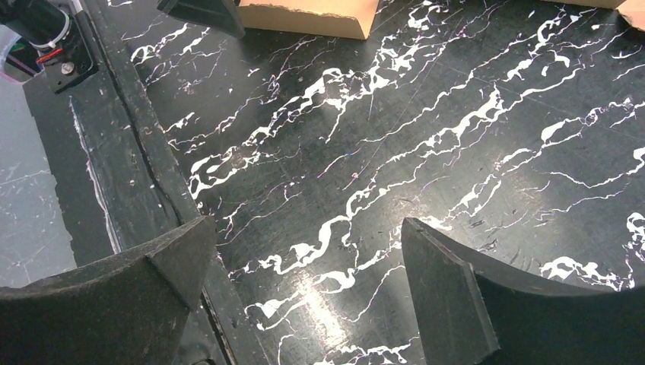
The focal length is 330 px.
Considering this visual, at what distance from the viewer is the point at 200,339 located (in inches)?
12.67

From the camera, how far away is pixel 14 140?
447mm

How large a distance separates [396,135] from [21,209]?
468 millimetres

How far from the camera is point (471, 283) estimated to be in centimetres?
8.2

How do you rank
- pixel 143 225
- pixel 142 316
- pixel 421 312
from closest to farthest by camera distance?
pixel 142 316 → pixel 421 312 → pixel 143 225

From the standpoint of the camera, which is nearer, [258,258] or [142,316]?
[142,316]

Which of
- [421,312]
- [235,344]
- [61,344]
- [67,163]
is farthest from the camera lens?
[67,163]

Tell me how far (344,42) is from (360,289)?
273 mm

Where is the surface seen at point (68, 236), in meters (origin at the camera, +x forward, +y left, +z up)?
(0.385, 0.300, -0.059)

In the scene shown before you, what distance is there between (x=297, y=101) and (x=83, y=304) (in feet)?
1.08

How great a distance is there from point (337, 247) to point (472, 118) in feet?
0.61

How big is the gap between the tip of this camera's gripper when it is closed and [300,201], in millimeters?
190

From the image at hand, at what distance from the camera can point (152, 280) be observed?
0.310 feet

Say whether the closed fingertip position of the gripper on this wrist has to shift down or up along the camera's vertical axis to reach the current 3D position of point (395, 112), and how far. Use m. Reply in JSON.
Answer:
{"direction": "up", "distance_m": 0.095}

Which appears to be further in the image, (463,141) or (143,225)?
(143,225)

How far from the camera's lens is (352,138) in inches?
13.62

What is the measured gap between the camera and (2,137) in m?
0.45

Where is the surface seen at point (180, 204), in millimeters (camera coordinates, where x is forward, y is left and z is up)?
(370, 160, -21)

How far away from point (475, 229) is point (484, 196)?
0.105 feet

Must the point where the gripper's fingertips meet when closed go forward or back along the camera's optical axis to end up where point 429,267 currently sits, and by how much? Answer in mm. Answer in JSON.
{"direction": "back", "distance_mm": 38}

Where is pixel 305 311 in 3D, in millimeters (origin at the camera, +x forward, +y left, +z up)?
(309, 17, -118)

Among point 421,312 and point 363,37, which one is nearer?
point 421,312

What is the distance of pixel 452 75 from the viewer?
34.2 cm

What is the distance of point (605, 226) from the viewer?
27.7 centimetres

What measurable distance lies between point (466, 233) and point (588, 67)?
0.669ft

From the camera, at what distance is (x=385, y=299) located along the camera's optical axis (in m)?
0.30

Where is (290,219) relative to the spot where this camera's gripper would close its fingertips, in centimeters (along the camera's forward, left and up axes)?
(18.7, 2.6, -1.6)
